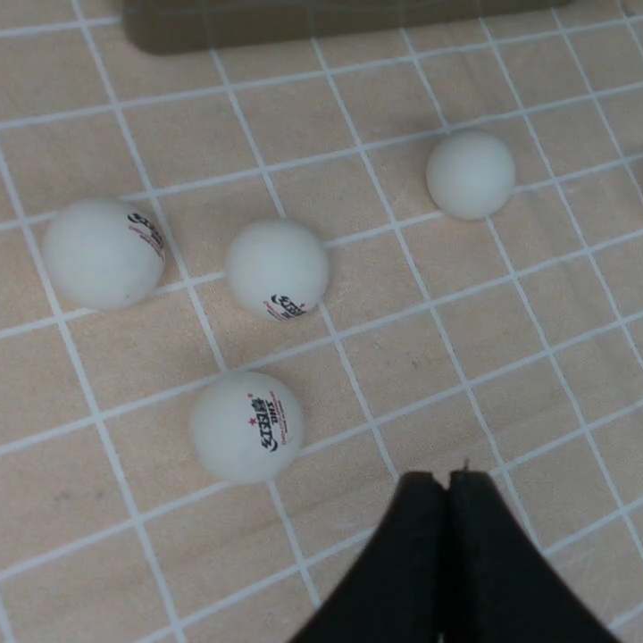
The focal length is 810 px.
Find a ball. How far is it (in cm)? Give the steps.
Pixel: (104, 246)
Edge pixels: (103, 199), (103, 309)
Size in pixels = 309 - 199 = 110 px
True size ≈ 3.8 cm
Depth = focal length × true size / size in pixels = 810 × 3.8 / 110 = 28.0 cm
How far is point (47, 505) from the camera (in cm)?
28.0
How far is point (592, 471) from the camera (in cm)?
37.2
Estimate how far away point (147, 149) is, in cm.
33.3
